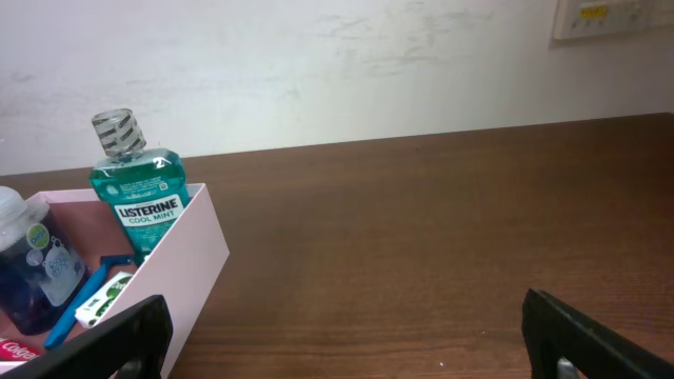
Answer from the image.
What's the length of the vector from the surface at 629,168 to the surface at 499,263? 277 millimetres.
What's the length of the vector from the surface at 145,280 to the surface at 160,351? 182 millimetres.
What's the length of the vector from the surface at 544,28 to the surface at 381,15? 255 millimetres.
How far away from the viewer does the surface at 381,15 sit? 522 millimetres.
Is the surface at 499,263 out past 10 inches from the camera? Yes.
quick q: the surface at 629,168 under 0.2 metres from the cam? No.
